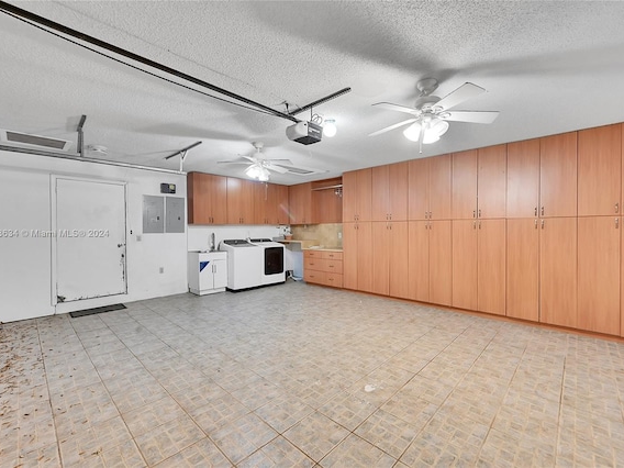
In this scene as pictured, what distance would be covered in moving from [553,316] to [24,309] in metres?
7.55

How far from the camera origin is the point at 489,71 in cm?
207

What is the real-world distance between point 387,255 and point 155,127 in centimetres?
421

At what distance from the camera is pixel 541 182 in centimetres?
363

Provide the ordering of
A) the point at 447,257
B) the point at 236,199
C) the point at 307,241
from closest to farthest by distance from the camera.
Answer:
the point at 447,257 < the point at 236,199 < the point at 307,241

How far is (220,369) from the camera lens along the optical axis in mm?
2681

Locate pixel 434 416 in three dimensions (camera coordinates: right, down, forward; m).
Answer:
(0.88, 1.31, 1.95)

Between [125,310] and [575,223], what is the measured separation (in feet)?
22.1

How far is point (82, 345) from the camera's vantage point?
3.31 metres

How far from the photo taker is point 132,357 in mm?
2970

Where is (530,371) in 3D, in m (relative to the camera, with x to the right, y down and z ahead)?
(2.05, 1.29, 2.52)

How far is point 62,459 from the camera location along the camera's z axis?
1.66 m

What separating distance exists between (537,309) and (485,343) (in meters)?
1.17

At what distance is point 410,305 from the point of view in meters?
4.78

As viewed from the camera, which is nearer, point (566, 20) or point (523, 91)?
point (566, 20)

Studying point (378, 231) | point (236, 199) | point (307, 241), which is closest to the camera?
point (378, 231)

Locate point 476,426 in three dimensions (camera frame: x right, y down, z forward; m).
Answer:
(1.12, 1.31, 1.84)

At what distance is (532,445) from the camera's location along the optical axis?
1.66m

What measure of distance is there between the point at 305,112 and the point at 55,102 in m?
2.33

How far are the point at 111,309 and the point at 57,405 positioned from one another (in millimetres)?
2950

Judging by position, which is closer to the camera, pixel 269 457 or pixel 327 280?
pixel 269 457

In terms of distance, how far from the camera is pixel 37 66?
2064 millimetres

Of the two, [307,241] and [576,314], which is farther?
[307,241]
